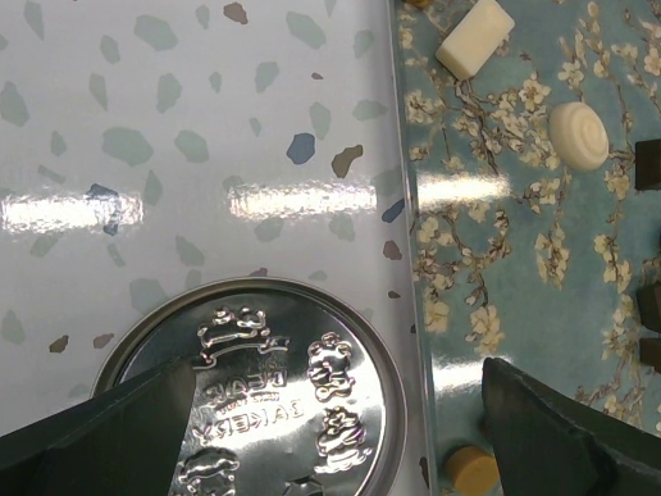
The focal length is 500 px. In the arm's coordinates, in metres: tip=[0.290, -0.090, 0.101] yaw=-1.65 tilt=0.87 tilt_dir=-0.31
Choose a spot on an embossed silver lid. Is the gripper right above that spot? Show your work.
Embossed silver lid: pixel (267, 449)
Where the gripper would land: (293, 337)
Gap right in the picture: about -0.012 m
Gap up in the picture: about -0.052 m
Picture right, in the arm's axes = (cos(yaw), sin(yaw)) = (cos(-1.65), sin(-1.65)) = (-0.079, -0.997)
Picture up, in the arm's axes = (-sin(yaw), cos(yaw)) = (0.997, -0.079)
Move = gap right * picture right + gap up * picture up = -0.012 * (-0.079, -0.997) + (-0.052) * (0.997, -0.079) = (-0.051, 0.016) m
New position = tip + move = (0.290, -0.090) + (-0.051, 0.016) = (0.239, -0.074) m
Length of the move = sqrt((-0.051)^2 + 0.016^2) = 0.053 m
Lined up (within 0.02 m)? 0.053 >= 0.02, so no
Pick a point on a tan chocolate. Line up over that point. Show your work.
Tan chocolate: pixel (470, 468)
Where the gripper would land: (293, 337)
Gap right in the picture: about 0.083 m
Gap up in the picture: about -0.064 m
Picture right, in the arm's axes = (cos(yaw), sin(yaw)) = (cos(-1.65), sin(-1.65)) = (-0.079, -0.997)
Picture up, in the arm's axes = (-sin(yaw), cos(yaw)) = (0.997, -0.079)
Move = gap right * picture right + gap up * picture up = 0.083 * (-0.079, -0.997) + (-0.064) * (0.997, -0.079) = (-0.070, -0.078) m
New position = tip + move = (0.290, -0.090) + (-0.070, -0.078) = (0.220, -0.168) m
Length of the move = sqrt((-0.070)^2 + (-0.078)^2) = 0.105 m
Lined up before the move (within 0.02 m)? 0.105 >= 0.02, so no
